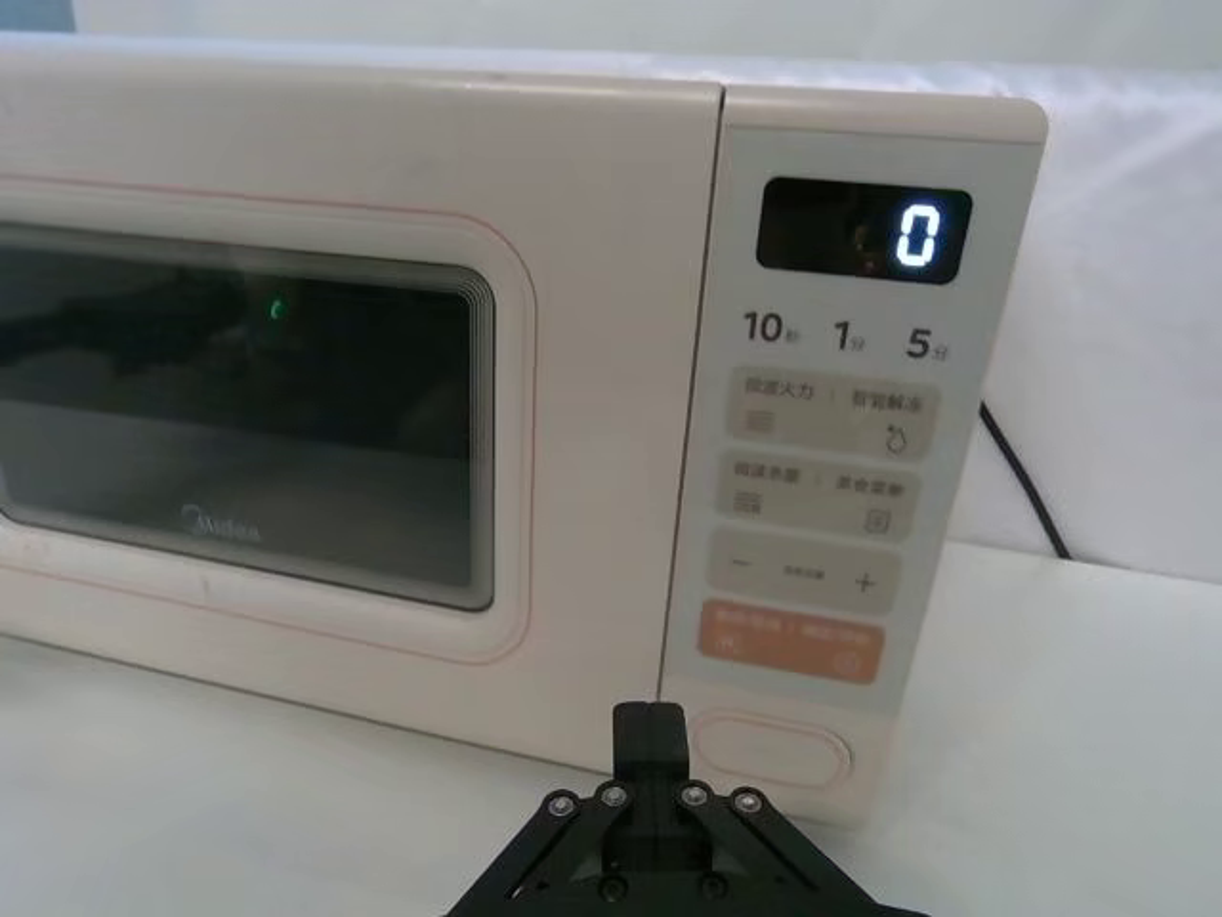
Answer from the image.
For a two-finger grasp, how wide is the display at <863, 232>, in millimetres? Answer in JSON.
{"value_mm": 23}
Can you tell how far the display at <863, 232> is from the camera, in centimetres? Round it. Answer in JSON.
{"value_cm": 20}
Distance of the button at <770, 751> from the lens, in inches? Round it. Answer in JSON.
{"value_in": 10}
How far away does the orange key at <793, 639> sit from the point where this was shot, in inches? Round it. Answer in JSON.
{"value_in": 10}
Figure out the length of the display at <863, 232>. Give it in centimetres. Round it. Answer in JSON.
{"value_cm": 5}
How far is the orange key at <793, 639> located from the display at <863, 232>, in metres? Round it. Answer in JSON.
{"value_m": 0.13}
